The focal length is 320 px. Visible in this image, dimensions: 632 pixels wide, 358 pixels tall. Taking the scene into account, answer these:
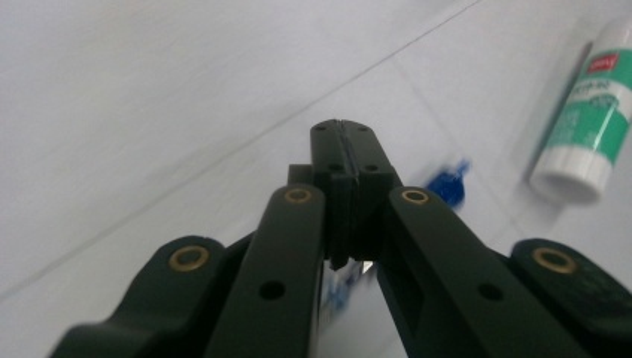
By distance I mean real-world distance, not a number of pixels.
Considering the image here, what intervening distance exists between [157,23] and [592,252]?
20.9cm

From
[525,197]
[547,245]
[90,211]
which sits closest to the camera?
[547,245]

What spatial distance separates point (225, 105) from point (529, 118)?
0.452 feet

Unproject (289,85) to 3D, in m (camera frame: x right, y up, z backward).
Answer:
(-0.011, 0.038, -0.130)

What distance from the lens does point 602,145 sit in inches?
4.94

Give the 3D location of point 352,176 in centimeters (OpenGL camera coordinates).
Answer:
(0.9, 0.1, -8.0)

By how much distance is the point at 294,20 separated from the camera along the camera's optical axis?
0.135 metres

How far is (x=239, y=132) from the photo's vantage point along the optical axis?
0.402 ft

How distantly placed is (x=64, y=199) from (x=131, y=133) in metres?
0.030

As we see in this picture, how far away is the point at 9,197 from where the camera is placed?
0.103 metres

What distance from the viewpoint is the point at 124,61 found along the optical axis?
11.8 cm

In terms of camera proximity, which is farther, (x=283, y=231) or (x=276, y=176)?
(x=276, y=176)

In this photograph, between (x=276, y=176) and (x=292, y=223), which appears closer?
(x=292, y=223)

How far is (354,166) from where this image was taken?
0.083m

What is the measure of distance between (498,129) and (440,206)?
0.309 ft

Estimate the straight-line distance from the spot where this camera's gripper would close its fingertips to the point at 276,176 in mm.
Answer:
25

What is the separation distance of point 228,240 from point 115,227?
0.123ft

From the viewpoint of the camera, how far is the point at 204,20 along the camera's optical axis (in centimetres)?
12.8

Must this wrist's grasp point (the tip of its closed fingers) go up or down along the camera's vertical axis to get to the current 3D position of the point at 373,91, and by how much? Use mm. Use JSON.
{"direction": "up", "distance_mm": 32}

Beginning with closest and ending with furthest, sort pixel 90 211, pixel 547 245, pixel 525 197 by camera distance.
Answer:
pixel 547 245 < pixel 90 211 < pixel 525 197

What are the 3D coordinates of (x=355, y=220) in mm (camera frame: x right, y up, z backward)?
(10, -10, -83)

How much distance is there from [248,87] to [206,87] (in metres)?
0.016

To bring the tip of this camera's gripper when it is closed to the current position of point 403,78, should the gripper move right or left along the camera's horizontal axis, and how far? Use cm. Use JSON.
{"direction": "right", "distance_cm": 3.3}

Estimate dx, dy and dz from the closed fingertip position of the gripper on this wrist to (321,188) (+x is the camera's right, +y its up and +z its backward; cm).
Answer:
(-0.3, -0.7, 2.7)

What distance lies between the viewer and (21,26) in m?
0.113

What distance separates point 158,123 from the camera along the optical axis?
117 mm
